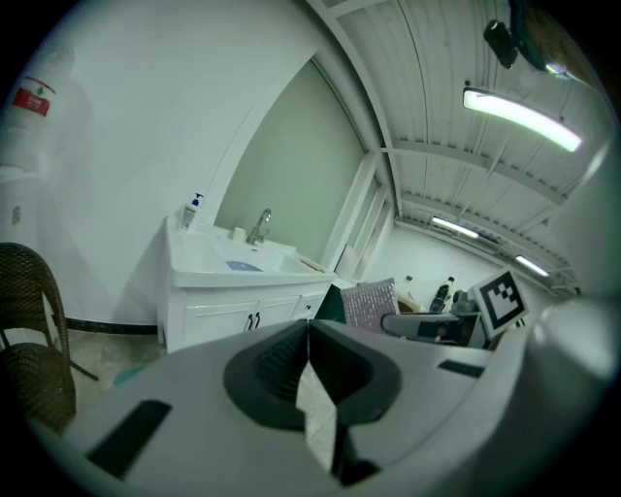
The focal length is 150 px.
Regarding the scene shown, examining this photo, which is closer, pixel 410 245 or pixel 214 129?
pixel 214 129

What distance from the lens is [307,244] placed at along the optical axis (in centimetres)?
174.2

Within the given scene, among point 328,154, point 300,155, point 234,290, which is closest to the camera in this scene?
point 234,290

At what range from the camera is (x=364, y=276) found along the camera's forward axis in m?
3.62

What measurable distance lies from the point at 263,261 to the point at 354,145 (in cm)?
196.6

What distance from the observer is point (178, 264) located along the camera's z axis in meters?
0.29

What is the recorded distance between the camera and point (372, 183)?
261.1 cm

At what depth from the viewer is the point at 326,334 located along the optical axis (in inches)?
3.41

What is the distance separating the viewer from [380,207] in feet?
9.30

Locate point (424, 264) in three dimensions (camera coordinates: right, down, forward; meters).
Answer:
(3.529, 0.463, 3.800)

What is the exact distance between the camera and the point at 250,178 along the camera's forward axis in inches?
37.40

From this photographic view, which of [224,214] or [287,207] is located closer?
[224,214]

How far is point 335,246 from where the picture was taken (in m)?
2.08

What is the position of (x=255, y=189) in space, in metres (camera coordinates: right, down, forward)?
(-0.402, -0.448, 1.016)

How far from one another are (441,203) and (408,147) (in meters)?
2.03

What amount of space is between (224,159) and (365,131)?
195.1 cm

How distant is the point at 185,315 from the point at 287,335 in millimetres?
476

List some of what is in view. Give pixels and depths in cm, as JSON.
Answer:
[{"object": "scrubber", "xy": [370, 305], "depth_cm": 21.1}]
